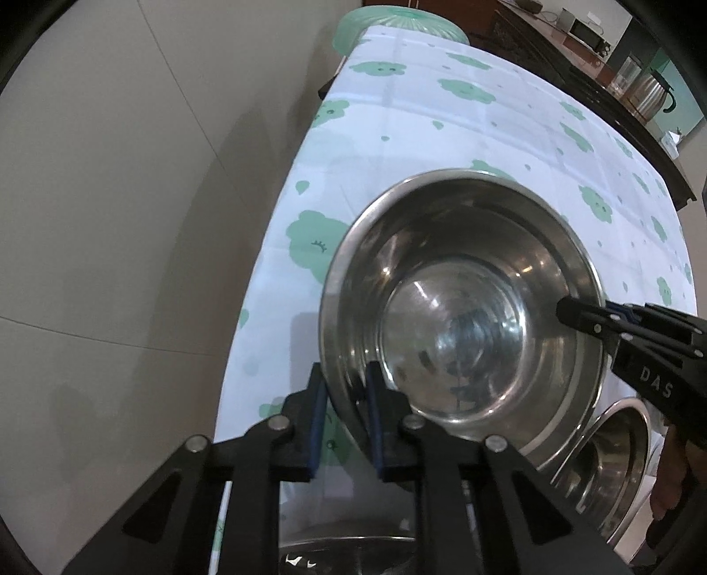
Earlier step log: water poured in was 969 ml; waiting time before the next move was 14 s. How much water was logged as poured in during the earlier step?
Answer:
969 ml
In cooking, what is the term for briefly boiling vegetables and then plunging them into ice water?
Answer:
Blanching
Could you estimate how far pixel (195, 450) is from the camera? Answer in mm.
Answer:
63 millimeters
By how much does the camera's distance to pixel (473, 281) exceed its distance to pixel (345, 376)? Answer in mm.
Answer:
62 millimeters
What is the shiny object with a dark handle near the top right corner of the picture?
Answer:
A metal kettle or jug
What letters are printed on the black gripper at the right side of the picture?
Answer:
DAS
Between pixel (182, 403) and pixel (383, 442), which is at greater depth?
Answer:
Pixel (182, 403)
By what amount is the cloud-print tablecloth at (486, 132) deeper than the large steel bowl at (459, 336)? Answer in mm.
Answer:
42 millimeters
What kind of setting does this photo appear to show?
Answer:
It shows an indoor room in a home, with a covered table and a dark wooden counter behind it.
